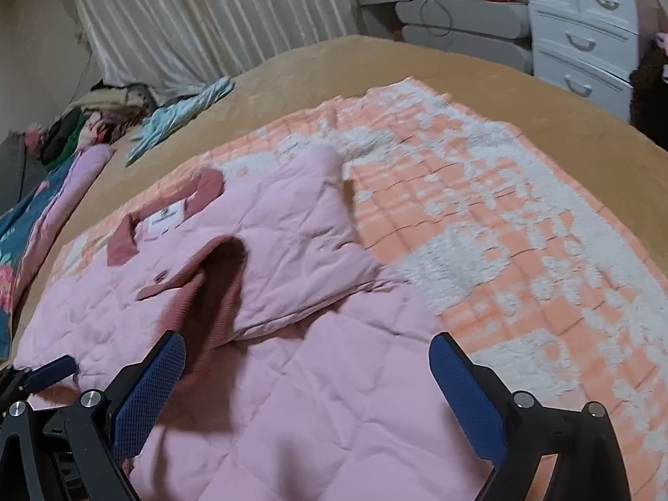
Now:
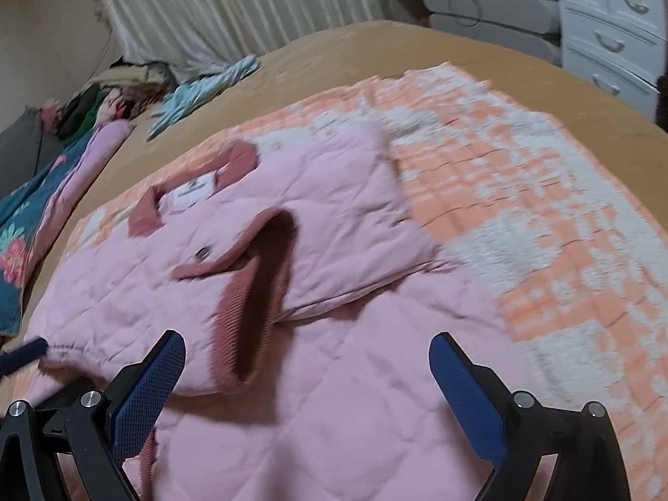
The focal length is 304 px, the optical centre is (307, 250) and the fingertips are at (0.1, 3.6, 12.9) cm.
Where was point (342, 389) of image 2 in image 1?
[288, 402]
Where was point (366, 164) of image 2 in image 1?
[313, 191]
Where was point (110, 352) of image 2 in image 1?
[85, 367]
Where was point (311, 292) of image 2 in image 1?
[259, 313]
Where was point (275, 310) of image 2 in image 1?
[224, 329]
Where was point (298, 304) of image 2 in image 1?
[248, 325]
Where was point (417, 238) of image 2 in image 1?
[359, 260]
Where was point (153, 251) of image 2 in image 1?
[125, 276]
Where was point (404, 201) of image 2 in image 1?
[352, 223]
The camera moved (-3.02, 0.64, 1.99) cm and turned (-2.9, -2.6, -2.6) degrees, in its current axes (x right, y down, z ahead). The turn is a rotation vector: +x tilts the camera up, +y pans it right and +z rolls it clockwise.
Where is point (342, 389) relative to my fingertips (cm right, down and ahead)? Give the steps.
In image 1: (288, 402)
Lens distortion: too large to triangulate
Depth ~ 17.1 cm
Right of the camera ~ 2.2 cm
Down from the camera ~ 8.5 cm
From the fingertips = (right, down, depth) - fingertips = (2.2, 8.5, 17.1) - (0.1, 3.6, 12.9) = (2.1, 4.9, 4.2) cm
Would the fingertips close on that exact spot? no
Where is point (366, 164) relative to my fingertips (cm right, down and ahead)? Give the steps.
In image 1: (313, 191)
Lens distortion: small
Corrected for the turn = (313, 191) rotated by (2.9, 2.6, 2.6) degrees = (330, 175)
Disparity in x = 330 - 366 = -36 px
Pixels from centre = 330 - 307 = 23 px
Depth = (focal length * move right - pixels from centre * move ahead) / disparity = (304 * (-3.02) - 23 * 1.99) / (-36) = (-918.08 - 45.77) / (-36) = -963.85 / (-36) = 26.8 cm
Right of the camera ~ 5.4 cm
Down from the camera ~ -7.9 cm
From the fingertips = (right, down, depth) - fingertips = (5.4, -7.9, 26.8) - (0.1, 3.6, 12.9) = (5.3, -11.5, 13.9) cm
Would the fingertips close on that exact spot? no
